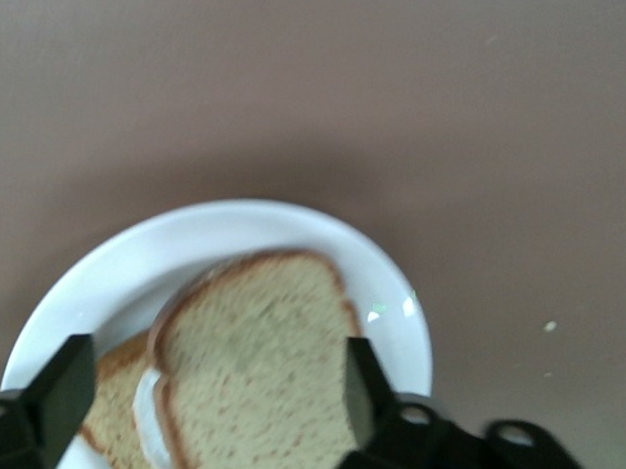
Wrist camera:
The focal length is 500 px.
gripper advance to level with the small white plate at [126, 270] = 7cm
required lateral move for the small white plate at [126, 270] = Left
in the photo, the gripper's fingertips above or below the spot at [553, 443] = Above
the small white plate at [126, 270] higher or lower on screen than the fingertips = Higher
